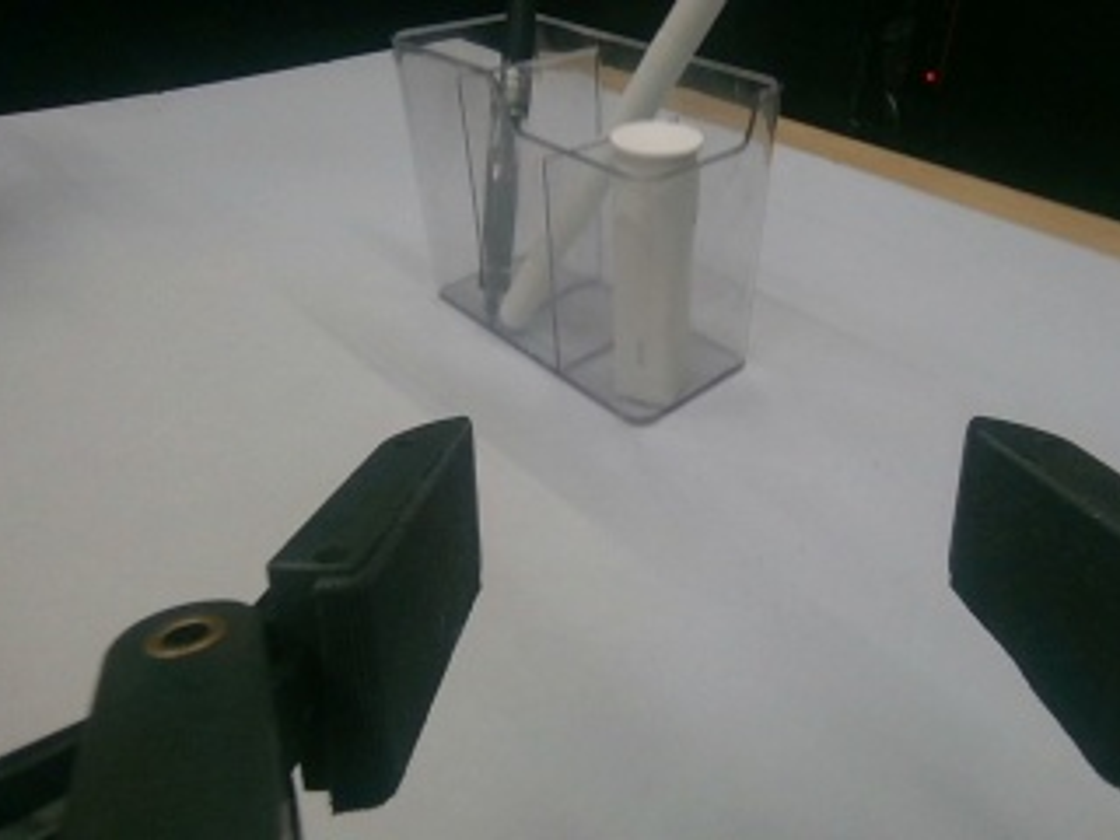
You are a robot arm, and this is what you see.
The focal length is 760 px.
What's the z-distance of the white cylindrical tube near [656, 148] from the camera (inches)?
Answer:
9.2 in
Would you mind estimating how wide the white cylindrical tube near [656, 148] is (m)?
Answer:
0.025 m
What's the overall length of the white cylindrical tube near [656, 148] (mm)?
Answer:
89 mm
